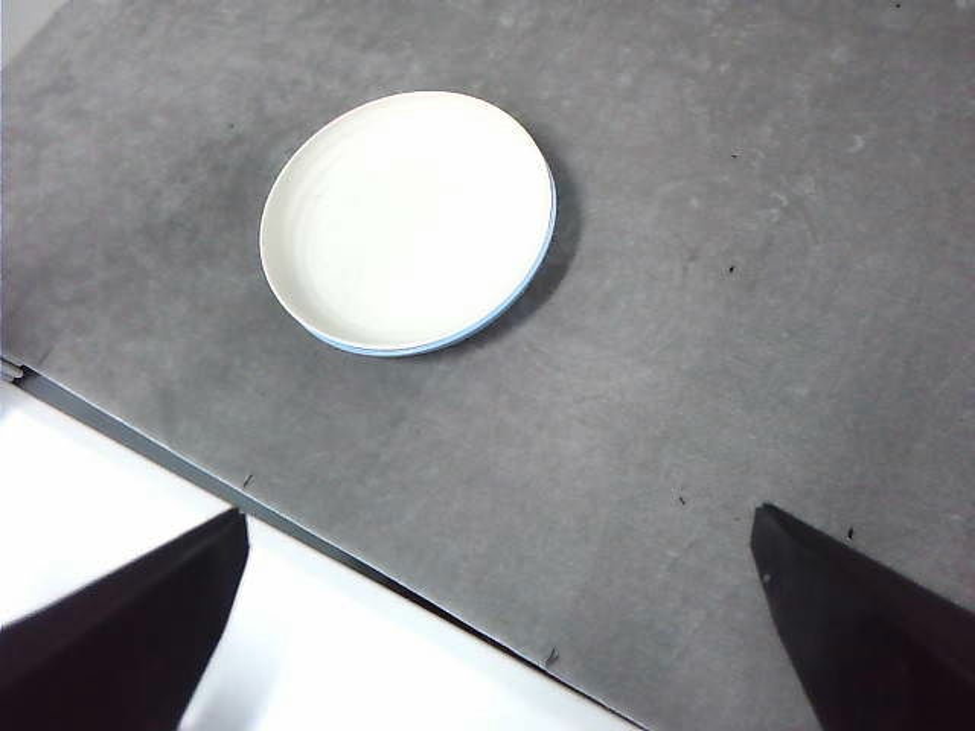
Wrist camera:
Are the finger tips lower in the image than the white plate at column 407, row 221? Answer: yes
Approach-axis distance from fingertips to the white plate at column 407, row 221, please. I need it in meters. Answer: 0.387 meters
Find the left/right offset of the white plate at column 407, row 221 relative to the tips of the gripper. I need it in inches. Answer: 2.6 inches left
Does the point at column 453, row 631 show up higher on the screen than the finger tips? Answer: no
